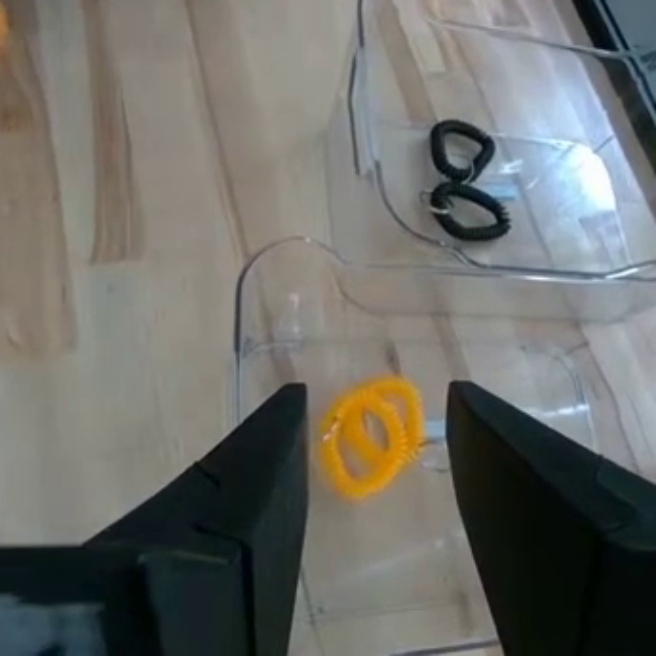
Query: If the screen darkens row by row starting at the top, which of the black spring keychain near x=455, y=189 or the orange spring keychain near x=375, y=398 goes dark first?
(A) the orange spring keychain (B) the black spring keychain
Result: (B) the black spring keychain
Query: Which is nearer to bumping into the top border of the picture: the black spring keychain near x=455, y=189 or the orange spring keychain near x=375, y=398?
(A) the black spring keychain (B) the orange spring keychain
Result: (A) the black spring keychain
